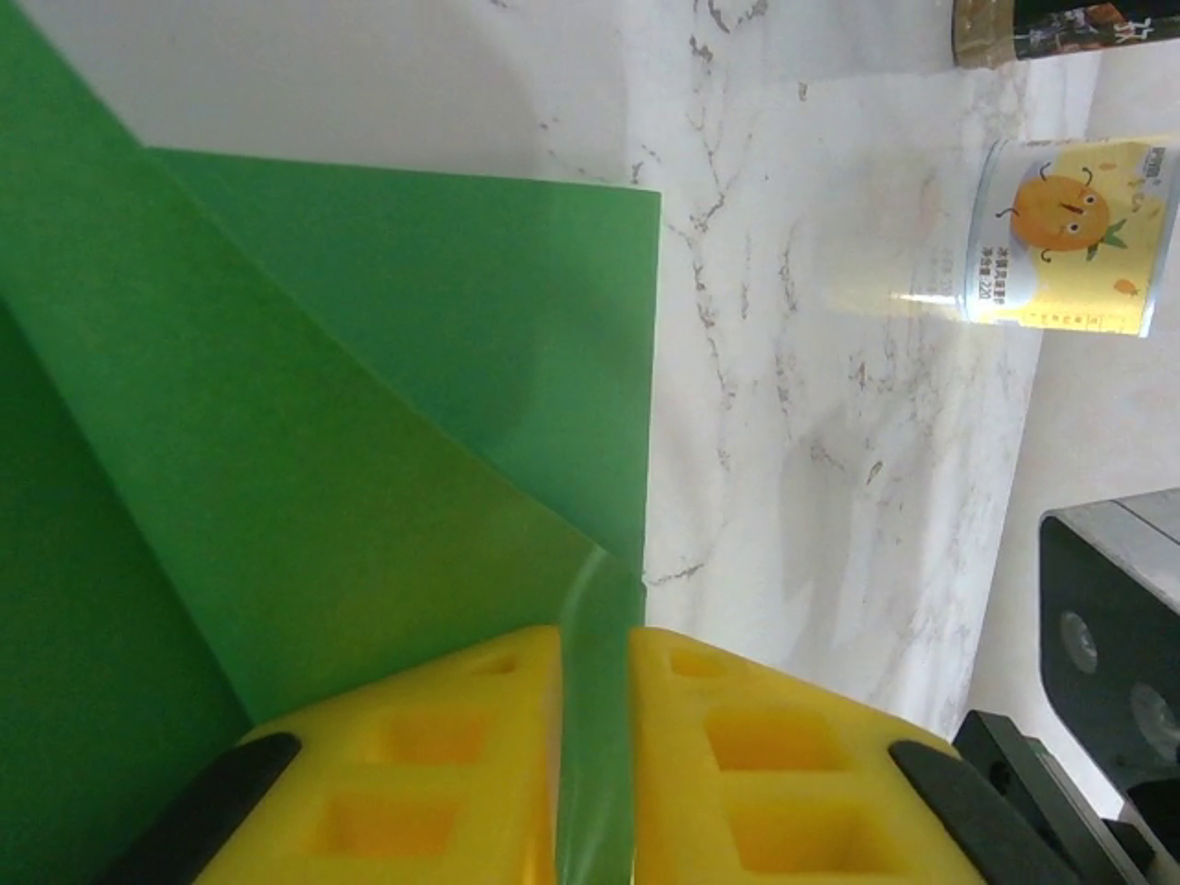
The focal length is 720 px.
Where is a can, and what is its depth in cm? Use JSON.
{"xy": [1070, 238], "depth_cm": 25.9}
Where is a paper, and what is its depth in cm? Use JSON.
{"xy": [371, 424], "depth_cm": 7.0}
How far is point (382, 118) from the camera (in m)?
0.067
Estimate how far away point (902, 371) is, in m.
0.232
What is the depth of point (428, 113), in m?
0.071
